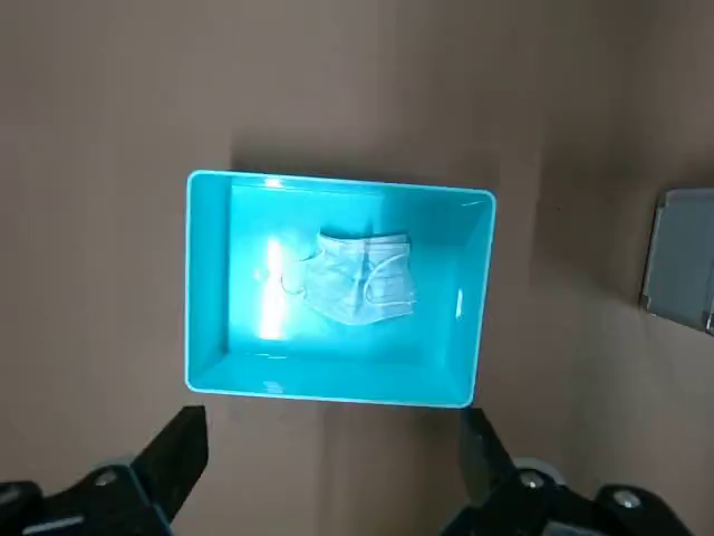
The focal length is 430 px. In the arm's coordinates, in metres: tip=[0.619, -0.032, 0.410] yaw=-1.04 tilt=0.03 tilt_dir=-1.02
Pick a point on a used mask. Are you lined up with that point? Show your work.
Used mask: at (358, 279)
Where the gripper would land: (347, 274)
Error right in the image: about 0.015 m
Error up in the image: about -0.006 m
Image right, in the arm's axes = (cos(yaw), sin(yaw)) = (cos(-1.04), sin(-1.04)) = (0.506, -0.862)
Image up, in the arm's axes = (-sin(yaw), cos(yaw)) = (0.862, 0.506)
Move = error right * image right + error up * image up = 0.015 * (0.506, -0.862) + (-0.006) * (0.862, 0.506) = (0.002, -0.016) m
Goal = tip + move = (0.619, -0.032) + (0.002, -0.016) = (0.621, -0.048) m
Distance to move = sqrt(0.002^2 + (-0.016)^2) = 0.016 m
Lined up (within 0.02 m)? 0.016 < 0.02, so yes
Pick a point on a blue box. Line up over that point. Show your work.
Blue box: at (257, 341)
Where the gripper would land: (347, 274)
Error right in the image: about -0.120 m
Error up in the image: about -0.090 m
Image right, in the arm's axes = (cos(yaw), sin(yaw)) = (cos(-1.04), sin(-1.04)) = (0.506, -0.862)
Image up, in the arm's axes = (-sin(yaw), cos(yaw)) = (0.862, 0.506)
Move = error right * image right + error up * image up = -0.120 * (0.506, -0.862) + (-0.090) * (0.862, 0.506) = (-0.138, 0.058) m
Goal = tip + move = (0.619, -0.032) + (-0.138, 0.058) = (0.481, 0.026) m
Distance to move = sqrt((-0.138)^2 + 0.058^2) = 0.150 m
Already lined up (within 0.02 m)? 0.150 >= 0.02, so no
